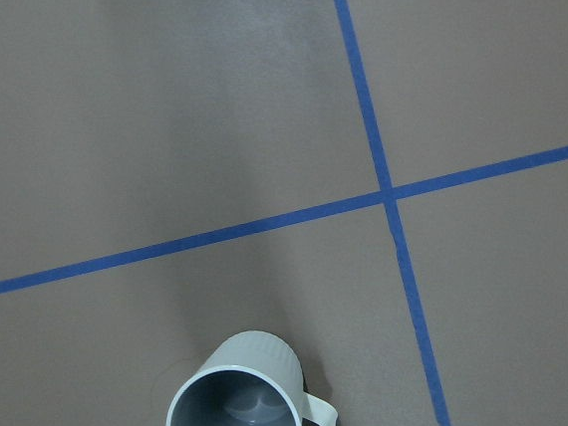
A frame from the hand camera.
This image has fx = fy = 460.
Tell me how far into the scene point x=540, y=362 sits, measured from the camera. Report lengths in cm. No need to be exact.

36 cm

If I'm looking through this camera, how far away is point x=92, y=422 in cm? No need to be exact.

39 cm

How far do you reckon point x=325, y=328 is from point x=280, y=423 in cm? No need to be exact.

8 cm

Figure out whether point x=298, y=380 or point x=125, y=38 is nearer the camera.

point x=298, y=380

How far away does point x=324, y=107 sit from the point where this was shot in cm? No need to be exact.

37 cm

